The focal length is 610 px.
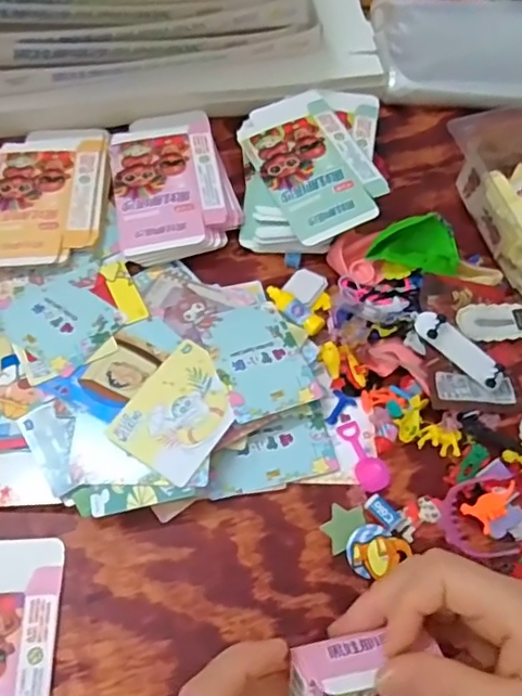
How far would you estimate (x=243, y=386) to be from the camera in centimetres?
40.4

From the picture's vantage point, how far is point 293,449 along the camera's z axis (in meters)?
0.406

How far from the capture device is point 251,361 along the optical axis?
1.366ft

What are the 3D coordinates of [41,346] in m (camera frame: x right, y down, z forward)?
(-0.150, -0.001, 0.418)

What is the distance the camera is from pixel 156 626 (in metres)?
0.360

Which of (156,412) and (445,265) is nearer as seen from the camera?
(156,412)

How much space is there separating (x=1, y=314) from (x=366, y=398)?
10.42 inches

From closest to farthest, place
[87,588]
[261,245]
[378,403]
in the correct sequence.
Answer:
1. [87,588]
2. [378,403]
3. [261,245]

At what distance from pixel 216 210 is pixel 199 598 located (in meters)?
0.275

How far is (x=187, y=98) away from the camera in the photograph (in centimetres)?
52.3

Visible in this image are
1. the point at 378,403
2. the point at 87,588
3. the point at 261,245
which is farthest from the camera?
the point at 261,245

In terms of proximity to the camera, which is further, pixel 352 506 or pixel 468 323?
pixel 468 323

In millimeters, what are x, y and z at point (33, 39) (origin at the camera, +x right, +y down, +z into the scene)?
(-176, -238, 468)

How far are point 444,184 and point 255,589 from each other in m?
0.354

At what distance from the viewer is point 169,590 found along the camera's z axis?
0.367 meters

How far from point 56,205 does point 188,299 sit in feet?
0.437

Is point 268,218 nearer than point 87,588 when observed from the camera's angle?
No

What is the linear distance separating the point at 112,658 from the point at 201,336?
0.202 m

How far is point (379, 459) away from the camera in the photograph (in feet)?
1.314

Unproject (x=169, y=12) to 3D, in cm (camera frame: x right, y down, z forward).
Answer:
(-7.0, -25.9, 46.7)

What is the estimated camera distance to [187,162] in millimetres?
493

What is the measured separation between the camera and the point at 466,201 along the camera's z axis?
499mm

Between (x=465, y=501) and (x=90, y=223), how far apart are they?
33.4 cm
